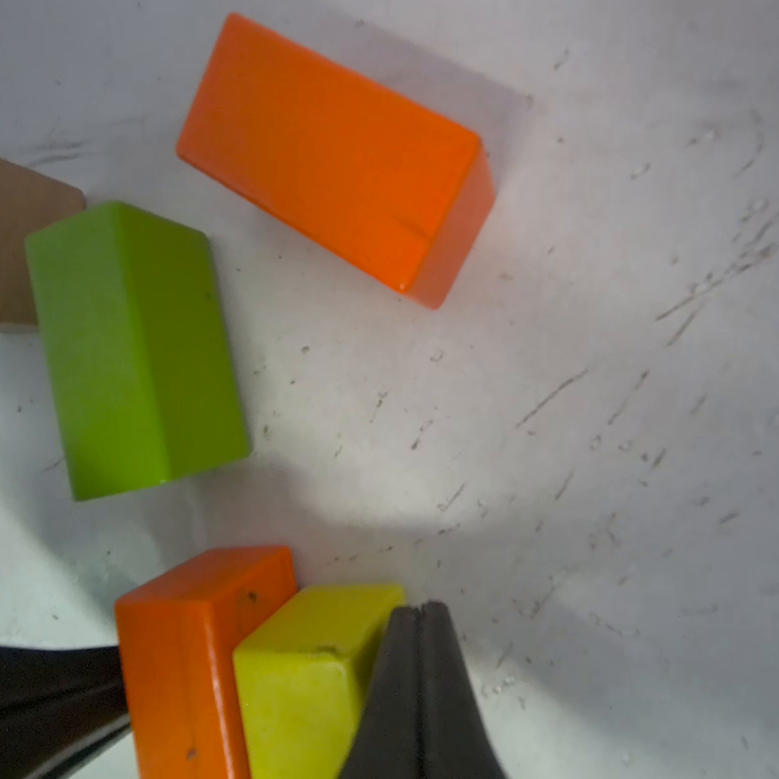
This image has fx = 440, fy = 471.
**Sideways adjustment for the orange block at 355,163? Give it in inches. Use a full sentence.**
Taken left-right from the claw, the orange block at 355,163 is located 0.5 inches to the left.

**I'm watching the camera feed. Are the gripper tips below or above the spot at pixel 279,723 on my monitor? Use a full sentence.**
The gripper tips appear above the spot at pixel 279,723 in the shot.

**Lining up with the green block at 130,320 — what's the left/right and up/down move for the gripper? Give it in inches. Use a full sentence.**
For the TCP to aim directly at the green block at 130,320, the required in-plane correction is 2.5 inches to the left and 2.2 inches up.

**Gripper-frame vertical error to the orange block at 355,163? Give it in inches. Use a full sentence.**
From the hand camera's perspective, the orange block at 355,163 is offset from the gripper centerline by 3.3 inches up.

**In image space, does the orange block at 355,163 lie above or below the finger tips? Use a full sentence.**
In the image, the orange block at 355,163 is above the finger tips.

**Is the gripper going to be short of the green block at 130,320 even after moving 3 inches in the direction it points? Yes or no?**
No

